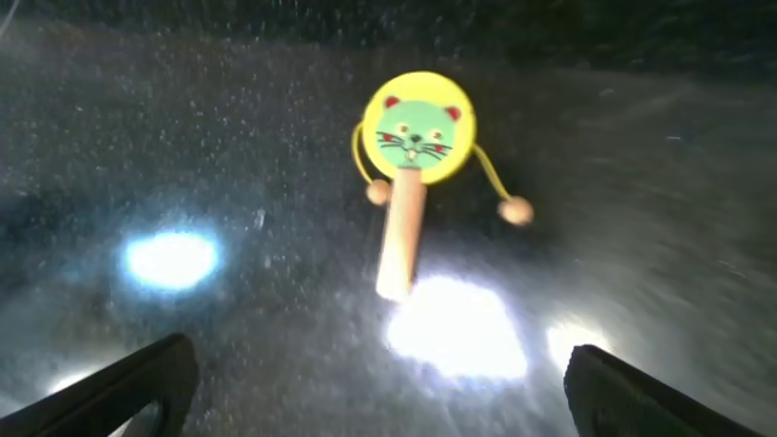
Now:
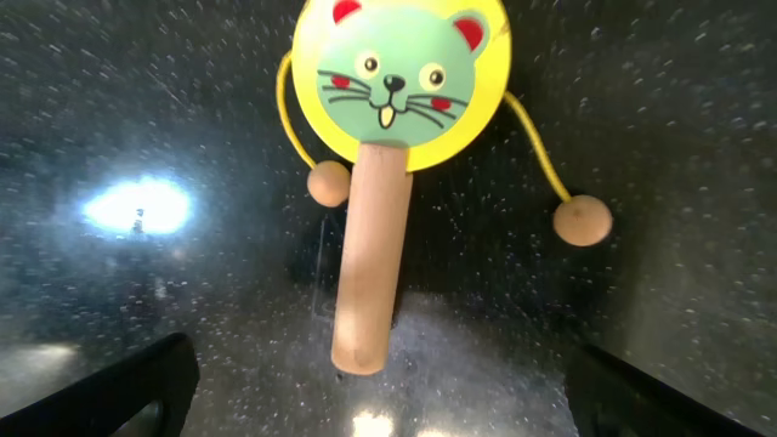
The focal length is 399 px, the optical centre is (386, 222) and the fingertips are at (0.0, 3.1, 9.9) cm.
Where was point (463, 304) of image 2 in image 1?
[454, 263]
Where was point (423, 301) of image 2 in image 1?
[430, 262]
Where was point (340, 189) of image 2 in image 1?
[385, 194]
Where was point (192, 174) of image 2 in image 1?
[296, 188]
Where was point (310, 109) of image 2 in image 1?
[371, 151]
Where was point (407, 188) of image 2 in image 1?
[422, 192]
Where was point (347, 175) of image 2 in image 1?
[389, 186]
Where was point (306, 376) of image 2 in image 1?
[357, 316]
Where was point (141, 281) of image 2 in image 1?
[255, 256]
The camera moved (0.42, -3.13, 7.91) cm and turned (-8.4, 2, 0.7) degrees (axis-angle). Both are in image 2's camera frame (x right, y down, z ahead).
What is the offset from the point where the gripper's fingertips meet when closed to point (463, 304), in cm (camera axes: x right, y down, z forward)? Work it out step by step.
In image 1: (454, 263)
Lens distortion: small
Corrected for the turn = (454, 263) rotated by (8.4, -2, -0.7) degrees = (440, 204)
Disparity in y = 204 - 304 = -100 px
Pixels from centre = 204 - 222 = -18 px
Depth = (focal length · move down - pixels from centre · move ahead) / disparity = (399 · (-3.13) - (-18) · 7.91) / (-100) = (-1248.87 - (-142.38)) / (-100) = -1106.49 / (-100) = 11.1 cm
Right of the camera = (x - centre x) · depth / focal length = (463 - 386) · 11.1 / 399 = 2.1 cm
Down from the camera = (y - centre y) · depth / focal length = (304 - 222) · 11.1 / 399 = 2.3 cm
From the fingertips = (right, down, depth) - fingertips = (2.1, 2.3, 11.1) - (0.0, 3.1, 9.9) = (2.1, -0.8, 1.2) cm
Between the fingers? maybe
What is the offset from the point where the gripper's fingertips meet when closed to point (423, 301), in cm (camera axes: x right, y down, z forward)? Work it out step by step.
In image 1: (430, 262)
Lens distortion: small
Corrected for the turn = (430, 262) rotated by (8.4, -2, -0.7) degrees = (416, 203)
Disparity in y = 203 - 301 = -98 px
Pixels from centre = 203 - 222 = -19 px
Depth = (focal length · move down - pixels from centre · move ahead) / disparity = (399 · (-3.13) - (-19) · 7.91) / (-98) = (-1248.87 - (-150.29)) / (-98) = -1098.58 / (-98) = 11.2 cm
Right of the camera = (x - centre x) · depth / focal length = (423 - 386) · 11.2 / 399 = 1.0 cm
Down from the camera = (y - centre y) · depth / focal length = (301 - 222) · 11.2 / 399 = 2.2 cm
From the fingertips = (right, down, depth) - fingertips = (1.0, 2.2, 11.2) - (0.0, 3.1, 9.9) = (1.0, -0.9, 1.3) cm
Between the fingers? no
